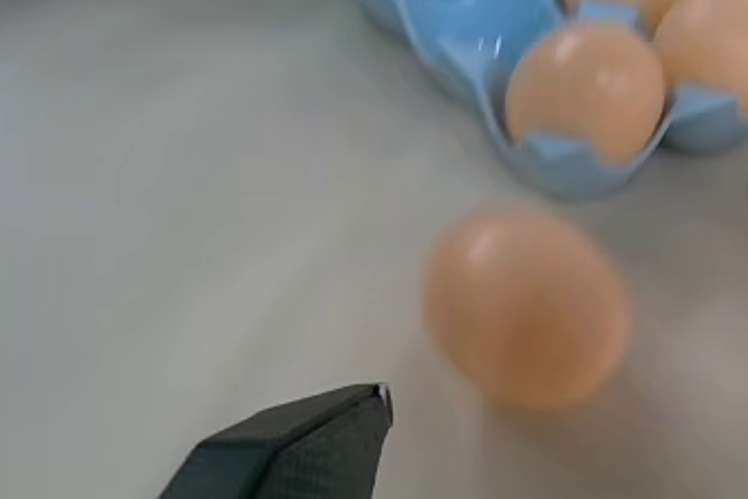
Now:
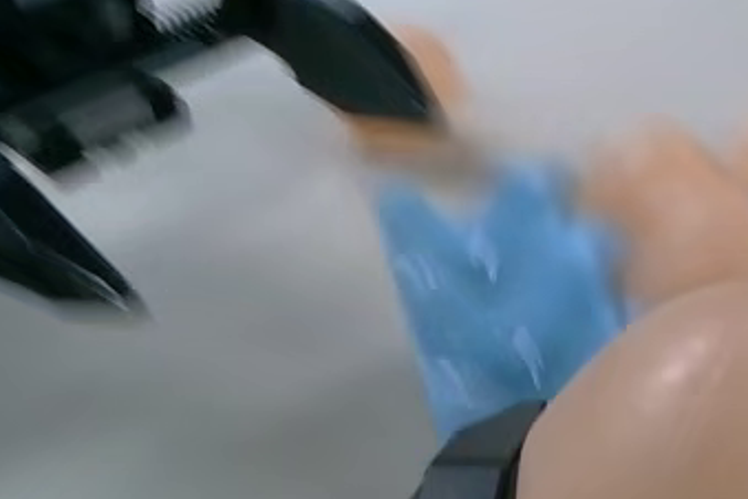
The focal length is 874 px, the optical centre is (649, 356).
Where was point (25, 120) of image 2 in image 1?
out of view
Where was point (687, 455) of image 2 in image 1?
out of view
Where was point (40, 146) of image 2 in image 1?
out of view
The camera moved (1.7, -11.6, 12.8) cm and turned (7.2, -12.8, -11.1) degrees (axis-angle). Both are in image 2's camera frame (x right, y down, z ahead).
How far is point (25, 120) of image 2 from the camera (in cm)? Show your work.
In image 1: out of view, so can't triangulate
Depth by eye ≈ 19.1 cm
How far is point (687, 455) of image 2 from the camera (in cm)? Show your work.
In image 1: out of view, so can't triangulate
Depth by eye ≈ 6.2 cm
